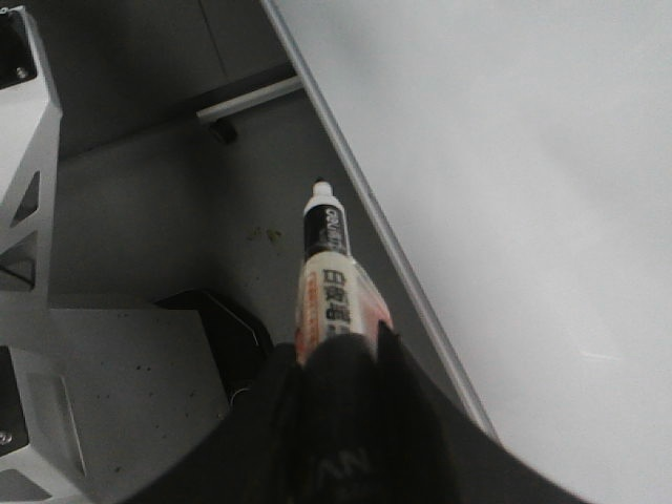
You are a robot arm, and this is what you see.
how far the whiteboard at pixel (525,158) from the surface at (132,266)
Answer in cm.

106.4 cm.

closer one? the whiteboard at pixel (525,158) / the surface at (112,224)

The whiteboard at pixel (525,158).

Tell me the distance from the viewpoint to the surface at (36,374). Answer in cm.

42.9 cm.

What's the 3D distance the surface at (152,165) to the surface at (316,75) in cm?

89.5 cm.

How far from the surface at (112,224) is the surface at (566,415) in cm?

115.3 cm.

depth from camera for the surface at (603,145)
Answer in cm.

31.3 cm.

